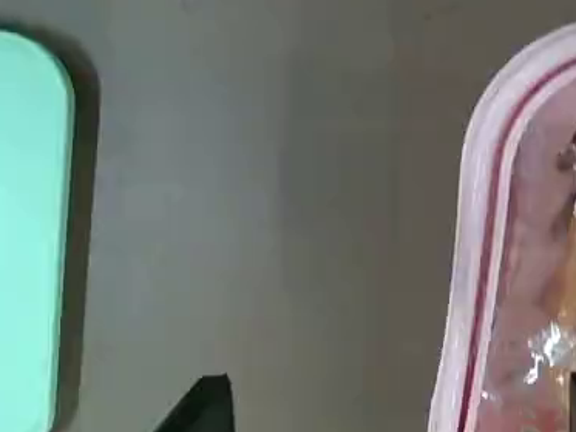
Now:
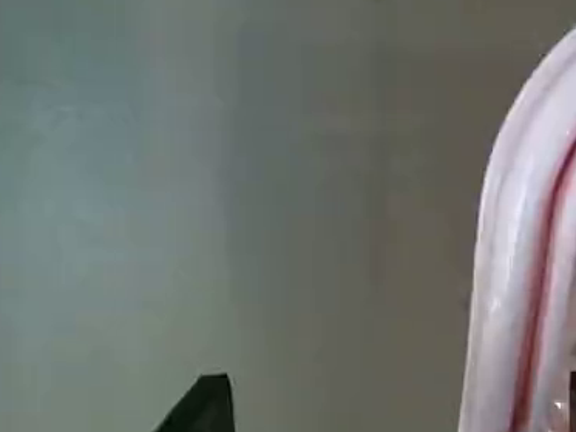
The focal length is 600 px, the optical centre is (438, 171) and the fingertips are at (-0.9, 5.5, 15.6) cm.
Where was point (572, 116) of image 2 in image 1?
[505, 111]
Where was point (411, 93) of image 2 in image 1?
[416, 102]
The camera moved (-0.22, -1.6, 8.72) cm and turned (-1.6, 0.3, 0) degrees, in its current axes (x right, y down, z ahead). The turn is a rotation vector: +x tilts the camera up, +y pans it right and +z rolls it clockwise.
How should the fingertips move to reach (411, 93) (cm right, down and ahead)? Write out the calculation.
Match in image 1: (416, 102)
Lens distortion: small
Corrected for the turn = (416, 102) rotated by (1.6, -0.3, 0) degrees = (413, 85)
Parallax in y = 85 - 93 = -8 px, too small to triangulate
Estimated depth ≈ 24.6 cm
Right of the camera = (x - centre x) · depth / focal length = (411 - 438) · 24.6 / 600 = -1.1 cm
Down from the camera = (y - centre y) · depth / focal length = (93 - 171) · 24.6 / 600 = -3.2 cm
Offset = (right, down, depth) - fingertips = (-1.1, -3.2, 24.6) - (-0.9, 5.5, 15.6) = (-0.2, -8.7, 9.0) cm
Between the fingers? no
